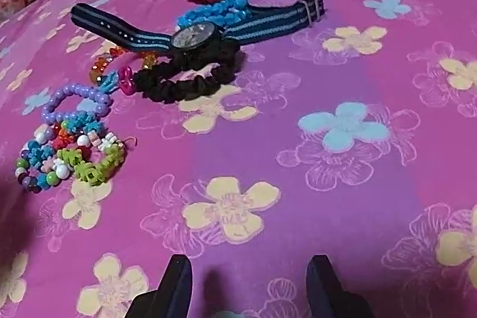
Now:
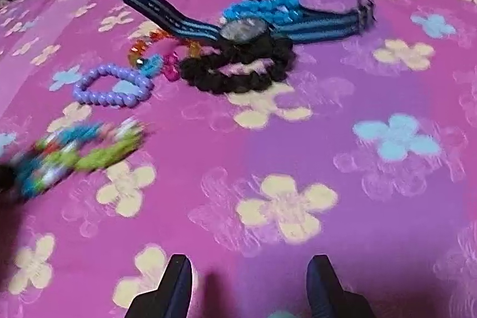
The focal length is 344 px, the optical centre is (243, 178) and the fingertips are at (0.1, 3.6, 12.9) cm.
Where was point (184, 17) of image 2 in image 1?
[138, 30]
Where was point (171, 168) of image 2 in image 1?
[126, 179]
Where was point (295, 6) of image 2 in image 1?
[243, 6]
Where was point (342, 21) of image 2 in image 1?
[289, 15]
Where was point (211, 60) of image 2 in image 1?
[163, 70]
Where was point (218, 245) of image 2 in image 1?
[166, 249]
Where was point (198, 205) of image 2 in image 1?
[149, 213]
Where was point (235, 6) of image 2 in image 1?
[189, 13]
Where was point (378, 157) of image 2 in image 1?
[323, 148]
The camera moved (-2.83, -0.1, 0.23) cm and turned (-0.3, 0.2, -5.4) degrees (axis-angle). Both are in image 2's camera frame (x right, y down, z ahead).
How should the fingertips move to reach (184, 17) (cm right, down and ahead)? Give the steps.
Match in image 1: (138, 30)
Lens distortion: too large to triangulate
Depth ≈ 25.3 cm
Right of the camera ≈ -4.8 cm
Down from the camera ≈ -13.0 cm
From the fingertips = (right, down, depth) - fingertips = (-4.8, -13.0, 25.3) - (0.1, 3.6, 12.9) = (-4.9, -16.6, 12.4) cm
If I closed now, would that point be between the fingertips? no
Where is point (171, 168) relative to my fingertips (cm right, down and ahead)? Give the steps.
Match in image 1: (126, 179)
Lens distortion: too large to triangulate
Depth ≈ 18.8 cm
Right of the camera = (x - centre x) × depth / focal length = (171 - 243) × 18.8 / 344 = -3.9 cm
Down from the camera = (y - centre y) × depth / focal length = (168 - 178) × 18.8 / 344 = -0.5 cm
From the fingertips = (right, down, depth) - fingertips = (-3.9, -0.5, 18.8) - (0.1, 3.6, 12.9) = (-4.0, -4.1, 5.9) cm
If I closed now, would that point be between the fingertips? no
